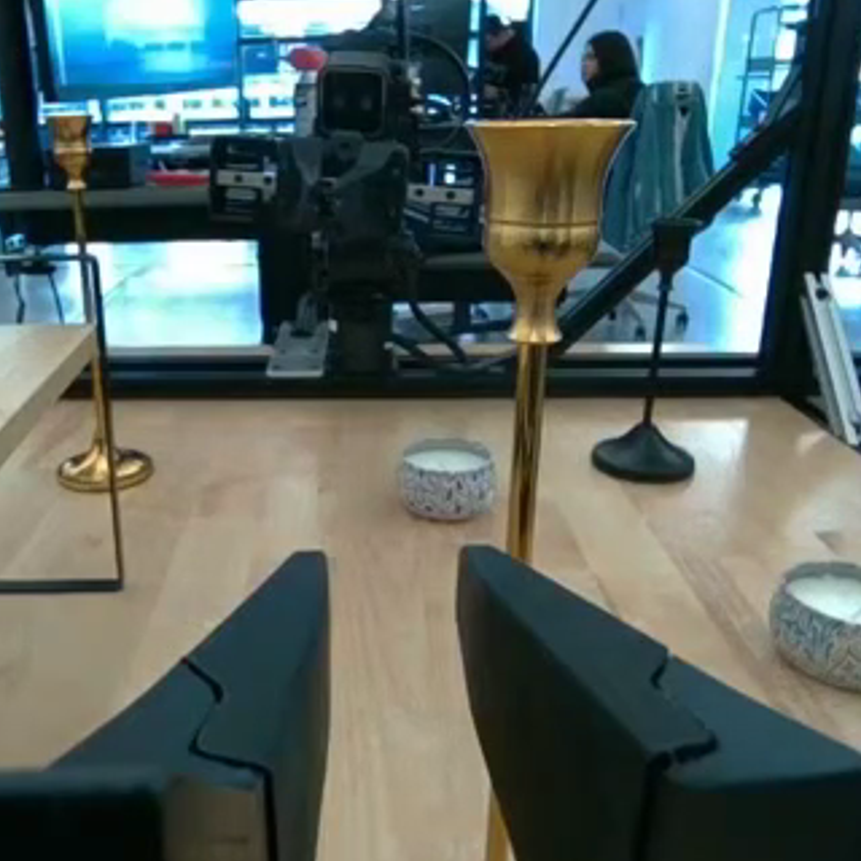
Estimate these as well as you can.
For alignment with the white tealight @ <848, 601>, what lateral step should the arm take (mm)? Probably 233 mm right.
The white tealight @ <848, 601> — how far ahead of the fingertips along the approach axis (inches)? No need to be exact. Still 9 in.
